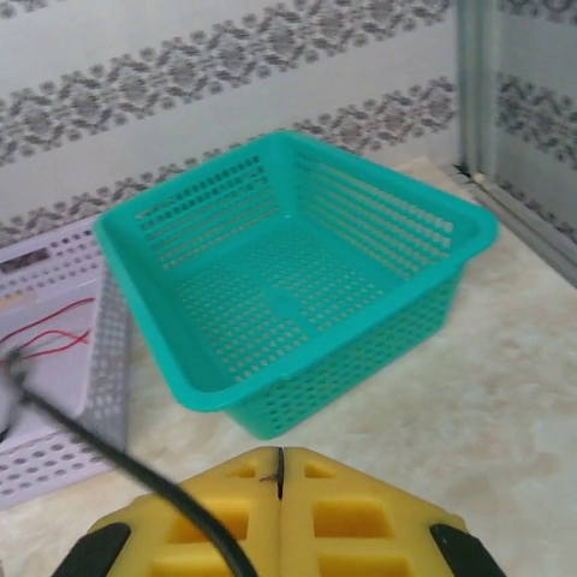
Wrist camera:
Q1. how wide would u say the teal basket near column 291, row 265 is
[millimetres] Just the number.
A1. 261

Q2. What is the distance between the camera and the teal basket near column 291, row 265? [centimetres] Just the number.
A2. 54.0

